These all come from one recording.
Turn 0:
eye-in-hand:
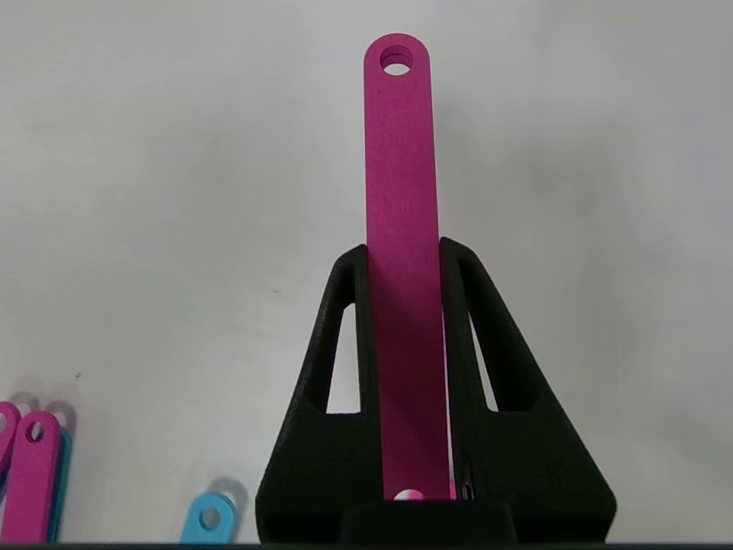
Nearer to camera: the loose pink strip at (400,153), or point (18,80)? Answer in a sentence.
It's the loose pink strip at (400,153).
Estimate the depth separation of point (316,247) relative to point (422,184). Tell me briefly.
Roughly 10.2 cm.
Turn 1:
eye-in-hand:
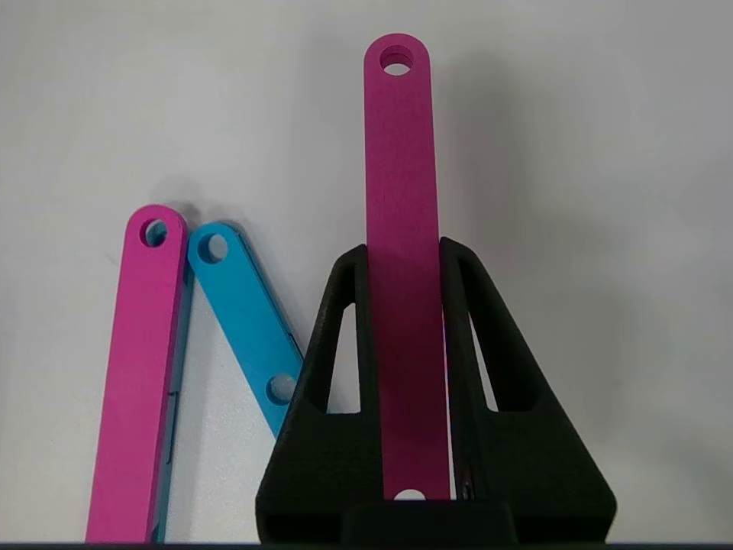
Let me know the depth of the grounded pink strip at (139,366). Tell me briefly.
About 15.7 cm.
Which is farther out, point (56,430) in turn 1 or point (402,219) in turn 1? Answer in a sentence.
Point (56,430) in turn 1 is the more distant one.
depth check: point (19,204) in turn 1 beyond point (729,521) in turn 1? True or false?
true
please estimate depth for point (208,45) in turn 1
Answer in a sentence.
It's about 17.6 cm away.
